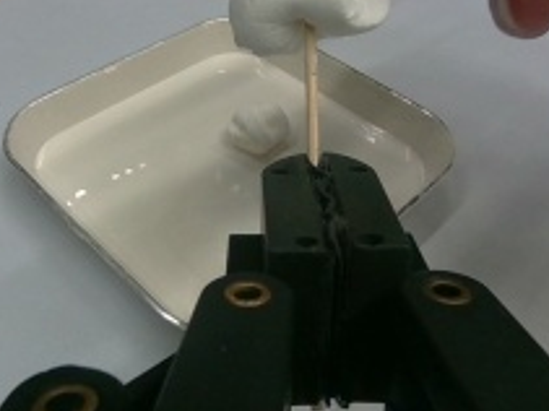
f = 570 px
Which has the lower depth value, the surface at (50, 287) or the surface at (539, 66)?
surface at (50, 287)
Which lies at a shorter distance from the camera: the surface at (425, 206) or the tray near (100, 251)?
tray near (100, 251)
Need depth of the surface at (37, 222) from the camera. Report lengths in centimeters.
22.4
Given the surface at (310, 19) and the surface at (495, 274), return the one farther from the camera.
surface at (495, 274)
the depth at the surface at (186, 305)? Report lengths in centimeters.
20.1
